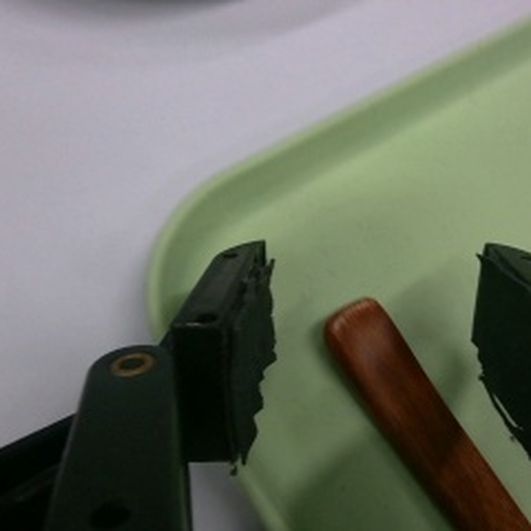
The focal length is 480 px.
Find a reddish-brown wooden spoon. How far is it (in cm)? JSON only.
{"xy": [421, 417], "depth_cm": 10.5}
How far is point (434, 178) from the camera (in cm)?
13.9
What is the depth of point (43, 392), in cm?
10.9
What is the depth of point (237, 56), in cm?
16.4
